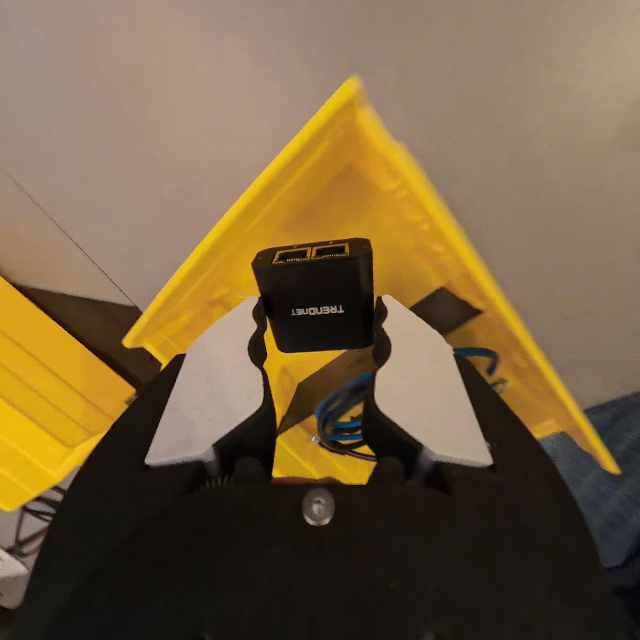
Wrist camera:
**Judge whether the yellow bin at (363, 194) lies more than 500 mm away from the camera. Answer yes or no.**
No.

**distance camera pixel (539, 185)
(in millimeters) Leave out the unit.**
205

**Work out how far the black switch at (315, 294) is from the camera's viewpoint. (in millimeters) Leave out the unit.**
124

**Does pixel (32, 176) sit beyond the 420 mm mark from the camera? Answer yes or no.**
No.

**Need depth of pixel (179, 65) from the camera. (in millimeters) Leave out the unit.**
208

